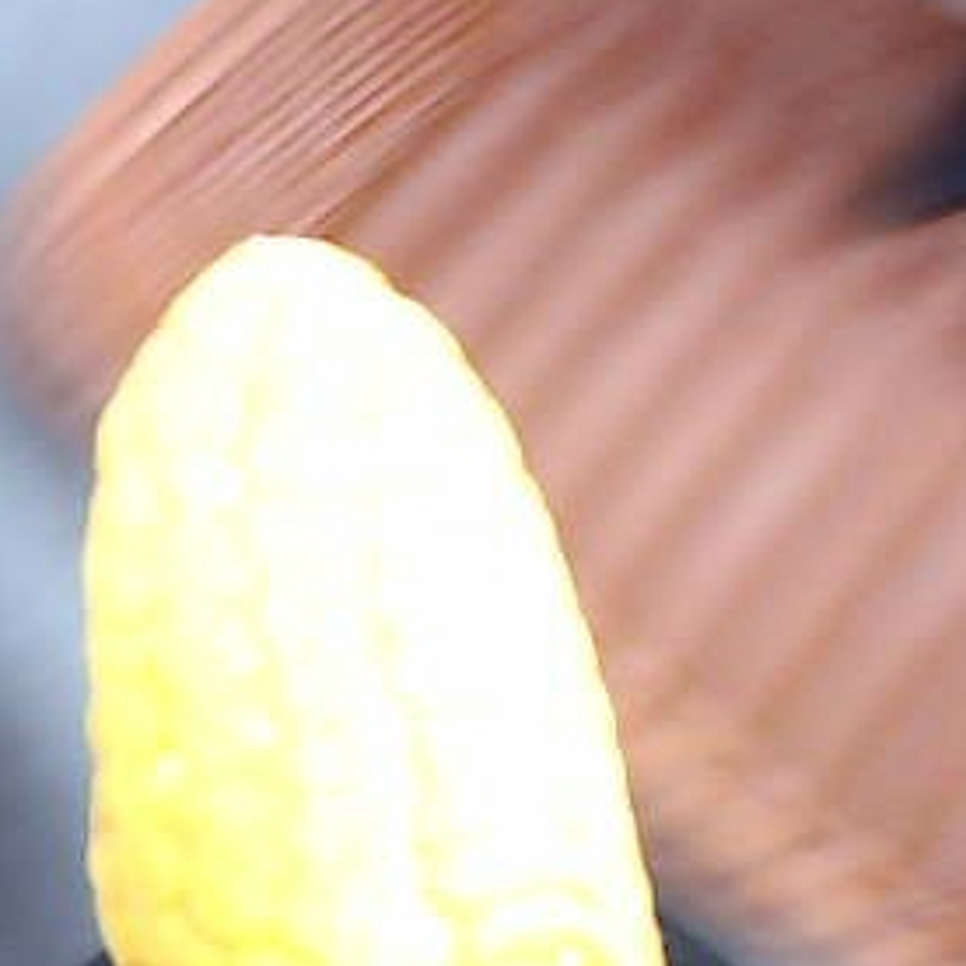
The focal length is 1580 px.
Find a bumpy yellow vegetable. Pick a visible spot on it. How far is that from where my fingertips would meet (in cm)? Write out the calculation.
Where the fingertips would meet: at (407, 961), depth ≈ 13.3 cm
Bumpy yellow vegetable: at (369, 873), depth ≈ 10.0 cm
Forward = object depth − fingertip depth = 10.0 − 13.3 = -3.3 cm
Right of the fingertips ≈ -0.2 cm
Down from the fingertips ≈ -1.2 cm
Distance = √(forward² + right² + down²) = √((-3.3)² + (-0.2)² + (-1.2)²) = 3.5 cm
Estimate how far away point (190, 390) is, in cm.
10.8
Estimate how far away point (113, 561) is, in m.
0.107
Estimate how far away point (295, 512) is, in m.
0.103
